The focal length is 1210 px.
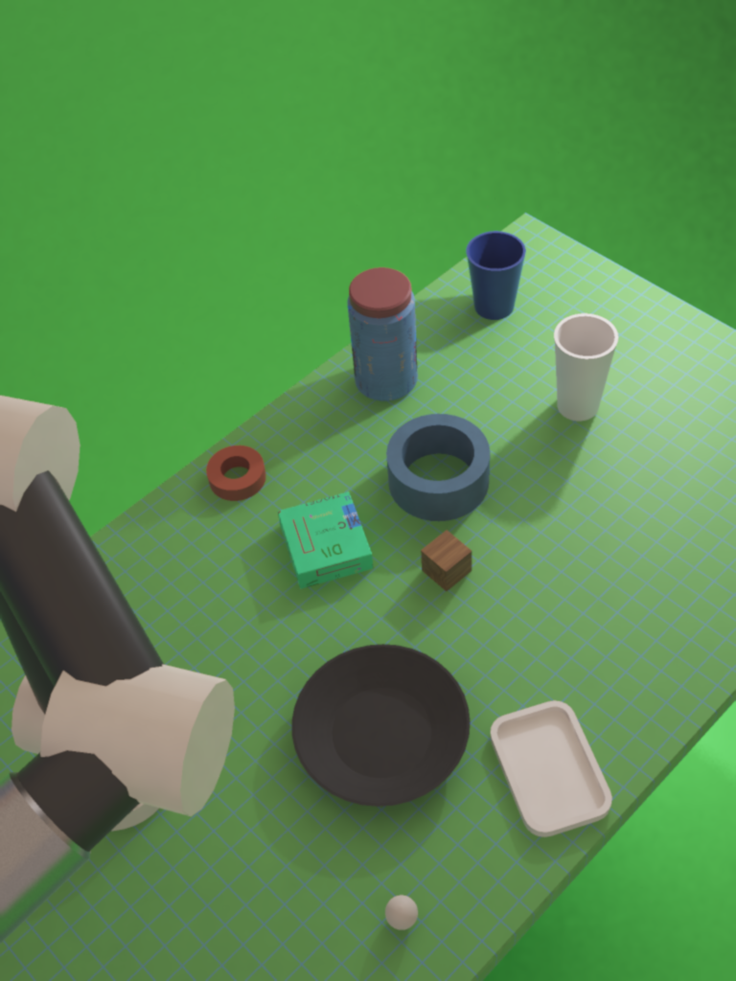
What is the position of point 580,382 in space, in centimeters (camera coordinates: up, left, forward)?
(11.4, -22.5, 128.5)

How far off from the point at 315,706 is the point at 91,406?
1.303 metres

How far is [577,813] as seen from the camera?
1.061m

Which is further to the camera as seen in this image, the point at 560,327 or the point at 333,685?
the point at 560,327

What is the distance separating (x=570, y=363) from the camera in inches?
49.82

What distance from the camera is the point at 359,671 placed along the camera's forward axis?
1.150m

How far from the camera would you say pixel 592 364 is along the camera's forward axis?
4.130 ft

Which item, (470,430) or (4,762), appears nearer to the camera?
(4,762)

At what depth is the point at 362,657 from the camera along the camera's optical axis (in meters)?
1.151

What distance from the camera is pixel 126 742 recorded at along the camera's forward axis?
27.86 inches

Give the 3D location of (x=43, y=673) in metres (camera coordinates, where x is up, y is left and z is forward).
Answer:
(-0.138, 0.245, 0.916)

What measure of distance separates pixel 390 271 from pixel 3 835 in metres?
0.777

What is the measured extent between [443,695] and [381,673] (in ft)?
0.210

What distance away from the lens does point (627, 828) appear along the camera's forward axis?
1.721m

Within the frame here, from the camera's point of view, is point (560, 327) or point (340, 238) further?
point (340, 238)

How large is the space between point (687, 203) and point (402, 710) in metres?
1.747

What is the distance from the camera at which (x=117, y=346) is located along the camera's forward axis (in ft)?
7.817

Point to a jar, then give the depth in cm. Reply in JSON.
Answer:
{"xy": [382, 333], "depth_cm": 128.6}

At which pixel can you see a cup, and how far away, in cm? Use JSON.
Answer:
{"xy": [494, 284], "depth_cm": 139.2}
